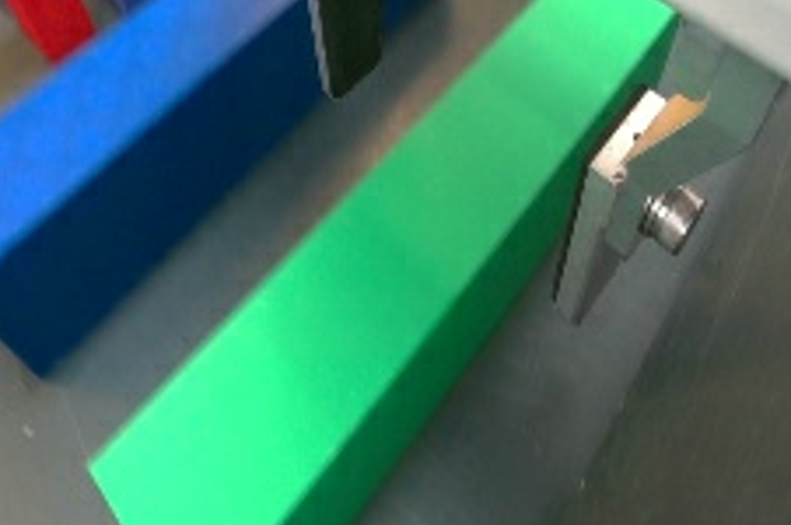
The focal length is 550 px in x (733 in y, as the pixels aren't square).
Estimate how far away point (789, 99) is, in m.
0.192
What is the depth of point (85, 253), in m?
0.157
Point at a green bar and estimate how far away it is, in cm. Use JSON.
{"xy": [232, 488], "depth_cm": 11.4}
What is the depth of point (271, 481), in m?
0.114
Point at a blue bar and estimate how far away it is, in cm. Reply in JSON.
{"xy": [110, 162], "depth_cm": 15.1}
